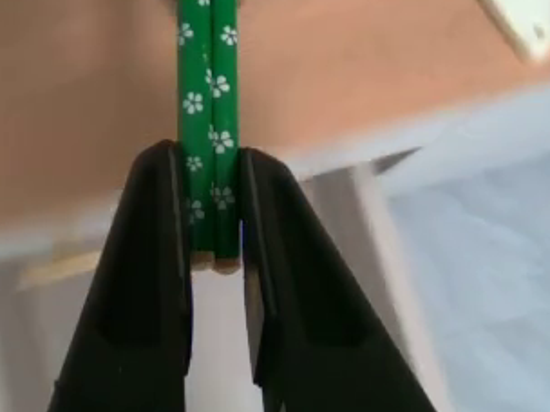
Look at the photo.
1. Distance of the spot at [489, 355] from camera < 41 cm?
No
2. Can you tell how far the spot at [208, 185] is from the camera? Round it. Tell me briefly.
I'd say 14 cm.
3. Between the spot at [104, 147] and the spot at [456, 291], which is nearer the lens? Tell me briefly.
That would be the spot at [104, 147].
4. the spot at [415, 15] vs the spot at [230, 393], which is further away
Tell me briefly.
Looks like the spot at [230, 393].
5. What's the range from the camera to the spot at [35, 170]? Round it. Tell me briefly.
22 cm from the camera.
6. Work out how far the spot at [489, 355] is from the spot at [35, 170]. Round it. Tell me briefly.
It's about 92 cm.
